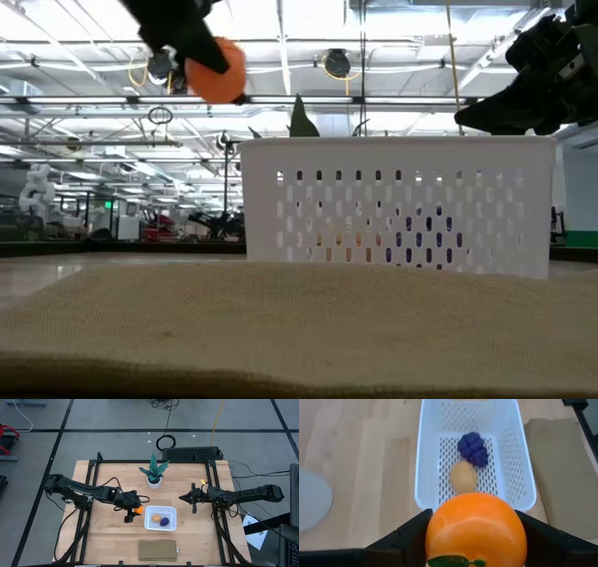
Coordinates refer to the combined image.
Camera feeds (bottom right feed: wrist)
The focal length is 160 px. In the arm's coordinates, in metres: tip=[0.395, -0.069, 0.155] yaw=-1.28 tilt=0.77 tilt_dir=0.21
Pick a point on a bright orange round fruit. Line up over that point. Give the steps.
Bright orange round fruit: pixel (476, 534)
Where the gripper would land: (474, 518)
Offset right in the picture: about -0.005 m
Offset up in the picture: about -0.016 m
Picture right, in the arm's axes = (cos(yaw), sin(yaw)) = (cos(-1.28), sin(-1.28)) = (0.287, -0.958)
Picture up, in the arm's axes = (-sin(yaw), cos(yaw)) = (0.958, 0.287)
Move = offset right * picture right + offset up * picture up = -0.005 * (0.287, -0.958) + (-0.016) * (0.958, 0.287) = (-0.017, 0.000) m
Goal = tip + move = (0.395, -0.069) + (-0.017, 0.000) = (0.378, -0.069) m
Distance to move = sqrt((-0.017)^2 + 0.000^2) = 0.017 m
Lined up already (within 0.02 m)? 0.017 < 0.02, so yes
